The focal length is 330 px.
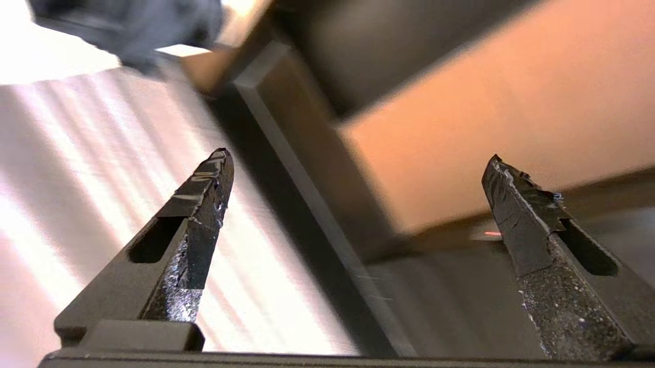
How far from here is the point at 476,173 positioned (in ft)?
1.546

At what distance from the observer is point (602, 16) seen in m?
0.340

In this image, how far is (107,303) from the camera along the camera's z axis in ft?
0.219
